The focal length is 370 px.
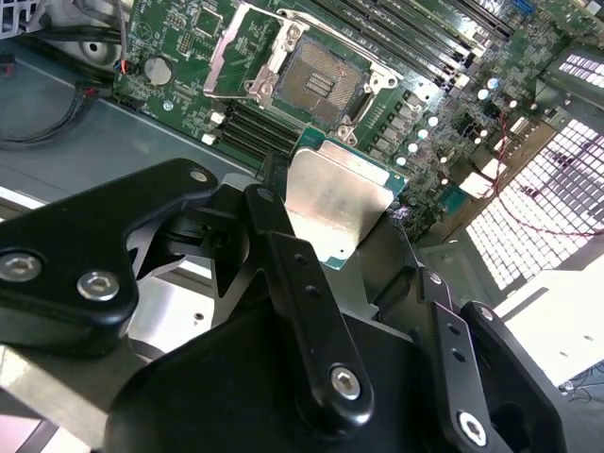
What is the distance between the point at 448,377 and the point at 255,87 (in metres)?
0.26

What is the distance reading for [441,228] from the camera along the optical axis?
335 millimetres

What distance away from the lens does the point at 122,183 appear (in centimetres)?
8.7

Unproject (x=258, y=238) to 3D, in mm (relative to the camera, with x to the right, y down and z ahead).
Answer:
(-10, 3, 92)

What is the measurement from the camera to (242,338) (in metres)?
0.07

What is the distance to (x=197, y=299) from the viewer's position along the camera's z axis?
42.3 cm

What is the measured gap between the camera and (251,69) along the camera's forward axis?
0.28 metres

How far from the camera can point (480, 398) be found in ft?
0.24

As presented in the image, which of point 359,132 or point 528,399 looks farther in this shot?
point 359,132

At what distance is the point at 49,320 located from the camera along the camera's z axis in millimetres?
55

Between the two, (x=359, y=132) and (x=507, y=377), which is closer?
(x=507, y=377)

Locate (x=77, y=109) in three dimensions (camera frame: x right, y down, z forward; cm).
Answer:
(-15.1, -7.8, 25.1)

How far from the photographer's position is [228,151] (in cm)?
32.2

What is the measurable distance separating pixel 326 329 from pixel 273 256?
22mm

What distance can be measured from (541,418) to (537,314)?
0.600ft

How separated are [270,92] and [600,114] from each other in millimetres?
227

